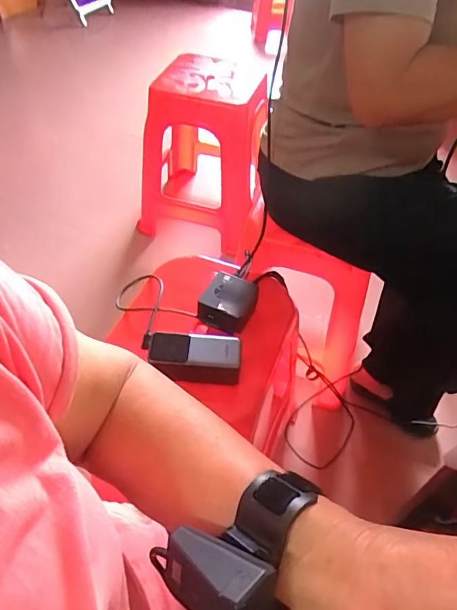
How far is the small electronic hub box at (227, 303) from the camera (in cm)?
73.1
